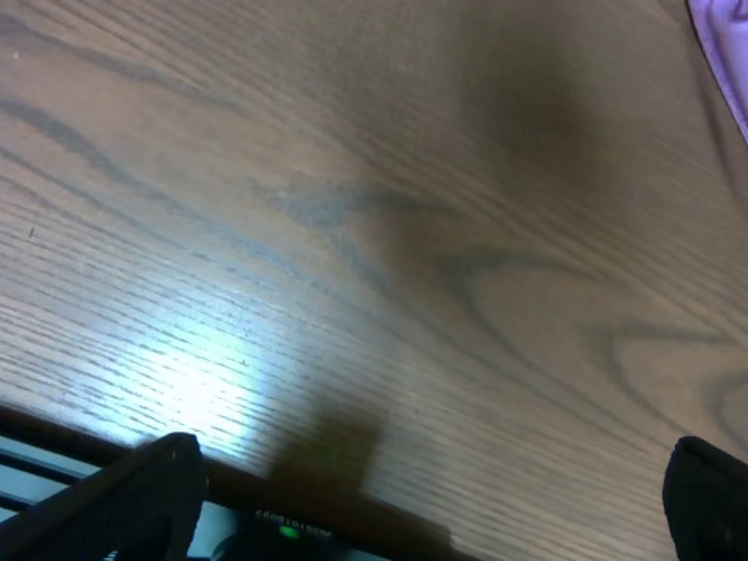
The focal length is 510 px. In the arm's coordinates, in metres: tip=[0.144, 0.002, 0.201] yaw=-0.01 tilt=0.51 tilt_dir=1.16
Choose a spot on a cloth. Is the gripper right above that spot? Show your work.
Cloth: at (745, 28)
Where the gripper would land: (351, 340)
Offset right in the image: about 0.258 m
Offset up in the image: about 0.208 m
Image right, in the arm's axes = (cos(yaw), sin(yaw)) = (cos(-0.01), sin(-0.01)) = (1.000, -0.010)
Image up, in the arm's axes = (-sin(yaw), cos(yaw)) = (0.010, 1.000)
Move = offset right * image right + offset up * image up = 0.258 * (1.000, -0.010) + 0.208 * (0.010, 1.000) = (0.260, 0.205) m
New position = tip + move = (0.144, 0.002) + (0.260, 0.205) = (0.404, 0.207) m
Length of the move = sqrt(0.260^2 + 0.205^2) = 0.331 m
Lined up (within 0.02 m)? 0.331 >= 0.02, so no
